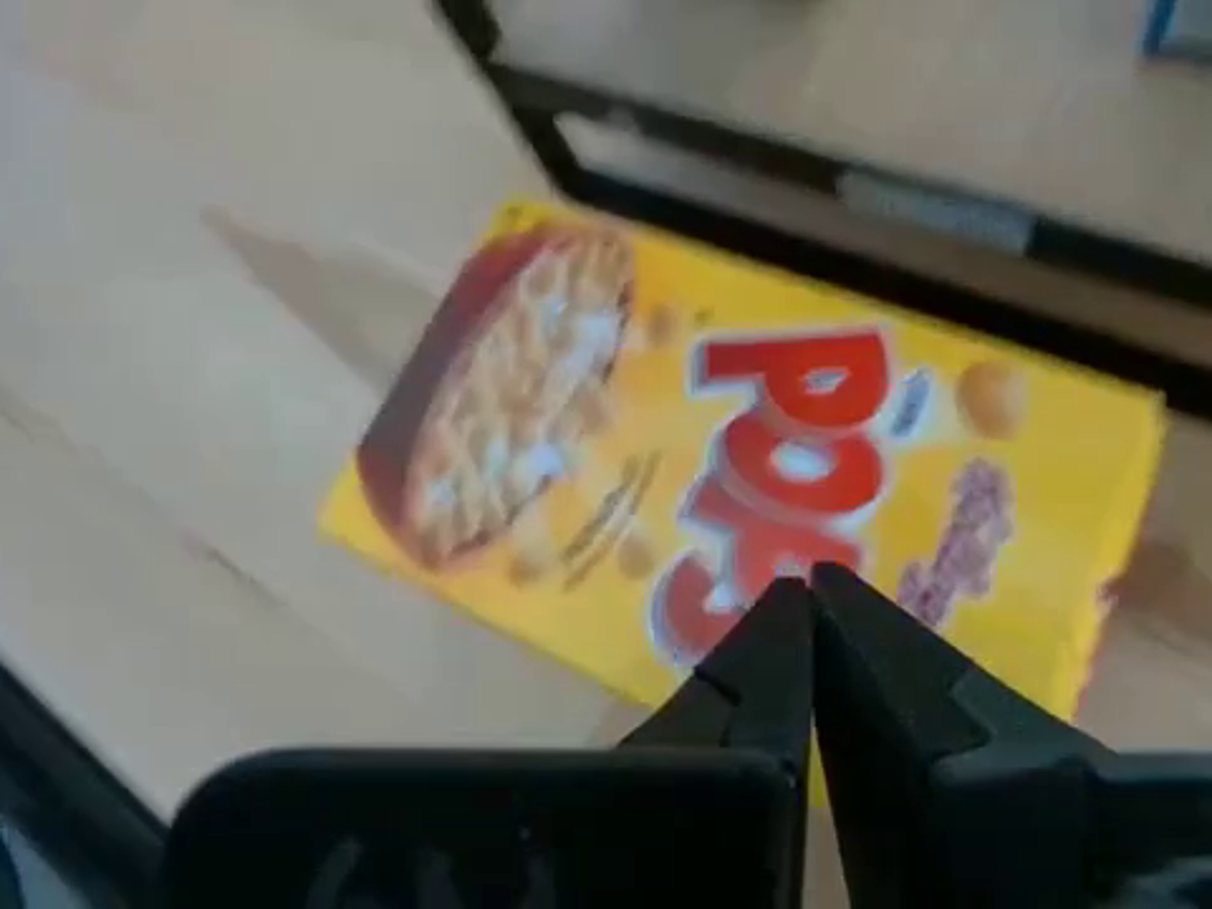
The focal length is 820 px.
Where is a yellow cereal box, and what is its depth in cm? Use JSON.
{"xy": [677, 425], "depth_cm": 13.4}
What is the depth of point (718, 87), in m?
0.150
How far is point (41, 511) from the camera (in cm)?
21.7
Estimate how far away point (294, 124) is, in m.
0.242
